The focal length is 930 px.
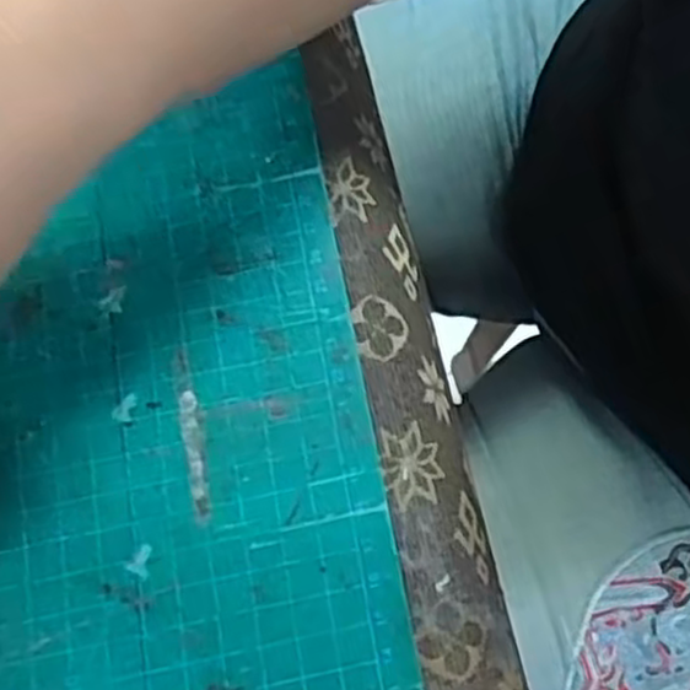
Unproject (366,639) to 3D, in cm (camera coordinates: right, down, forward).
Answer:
(0.7, 7.9, 25.5)

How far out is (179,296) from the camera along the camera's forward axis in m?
0.290

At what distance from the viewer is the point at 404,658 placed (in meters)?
0.252

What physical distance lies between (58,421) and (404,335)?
0.104m

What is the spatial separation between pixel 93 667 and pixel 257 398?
0.271 ft

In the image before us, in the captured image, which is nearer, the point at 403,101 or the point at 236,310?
the point at 236,310

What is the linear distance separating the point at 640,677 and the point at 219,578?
23.3cm

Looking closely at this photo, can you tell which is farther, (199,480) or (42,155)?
(199,480)

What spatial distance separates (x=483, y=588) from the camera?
10.58 inches

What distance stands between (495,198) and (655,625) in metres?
0.219

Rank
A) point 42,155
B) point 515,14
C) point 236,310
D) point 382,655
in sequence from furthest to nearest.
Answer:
point 515,14, point 236,310, point 382,655, point 42,155

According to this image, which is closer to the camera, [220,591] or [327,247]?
[220,591]

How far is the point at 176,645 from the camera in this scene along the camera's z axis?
0.843ft

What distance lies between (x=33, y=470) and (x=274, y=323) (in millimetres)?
79

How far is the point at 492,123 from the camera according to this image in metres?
0.461

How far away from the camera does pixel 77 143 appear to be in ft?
0.744

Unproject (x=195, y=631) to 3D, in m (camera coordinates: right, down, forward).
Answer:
(-0.039, 0.076, 0.258)

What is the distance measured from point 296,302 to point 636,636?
22.5 cm

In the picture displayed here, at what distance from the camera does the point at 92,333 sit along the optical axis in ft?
0.945

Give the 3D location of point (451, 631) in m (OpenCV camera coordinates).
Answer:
(0.030, 0.078, 0.256)

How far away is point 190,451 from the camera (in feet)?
0.899

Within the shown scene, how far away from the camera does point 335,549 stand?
0.262 meters

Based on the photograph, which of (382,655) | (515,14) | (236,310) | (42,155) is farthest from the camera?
(515,14)
